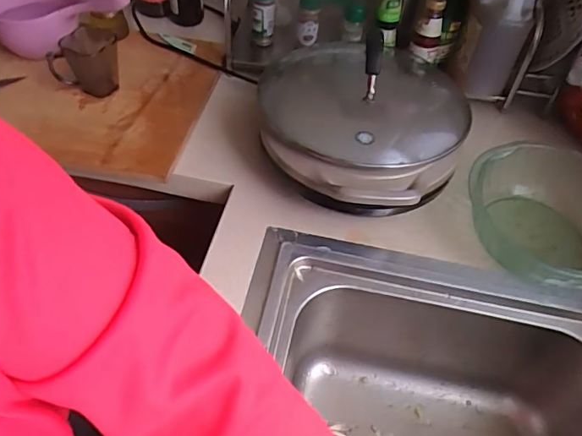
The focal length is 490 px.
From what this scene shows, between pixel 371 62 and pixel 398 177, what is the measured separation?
0.151 metres

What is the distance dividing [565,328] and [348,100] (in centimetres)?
39.9

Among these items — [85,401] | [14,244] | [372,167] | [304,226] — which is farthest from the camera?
[304,226]

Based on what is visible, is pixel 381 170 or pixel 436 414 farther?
pixel 436 414

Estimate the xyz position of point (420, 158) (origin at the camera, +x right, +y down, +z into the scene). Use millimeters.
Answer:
(166, -77, 615)

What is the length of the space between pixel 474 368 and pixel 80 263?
0.633m

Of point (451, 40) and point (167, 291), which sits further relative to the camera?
point (451, 40)

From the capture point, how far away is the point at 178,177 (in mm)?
713

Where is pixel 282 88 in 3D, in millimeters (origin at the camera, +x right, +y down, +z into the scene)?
(-13, -202, 744)

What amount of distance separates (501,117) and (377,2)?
0.973ft

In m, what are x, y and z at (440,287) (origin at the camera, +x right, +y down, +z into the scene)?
(0.185, 0.085, 0.604)

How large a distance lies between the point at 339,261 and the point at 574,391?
33.3 cm

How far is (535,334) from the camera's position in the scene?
0.608 metres

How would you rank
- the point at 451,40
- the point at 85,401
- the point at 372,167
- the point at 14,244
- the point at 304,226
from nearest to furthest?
the point at 14,244 < the point at 85,401 < the point at 372,167 < the point at 304,226 < the point at 451,40

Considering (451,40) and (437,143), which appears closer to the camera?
(437,143)

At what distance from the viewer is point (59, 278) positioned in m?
0.198

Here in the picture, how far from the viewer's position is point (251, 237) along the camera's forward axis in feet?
2.300

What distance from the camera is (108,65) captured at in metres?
0.750

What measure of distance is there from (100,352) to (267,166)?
1.596ft

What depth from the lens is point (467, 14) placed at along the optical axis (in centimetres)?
76.3

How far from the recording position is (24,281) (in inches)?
7.46

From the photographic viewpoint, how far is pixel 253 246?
0.702 metres

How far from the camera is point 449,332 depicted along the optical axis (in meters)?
0.665
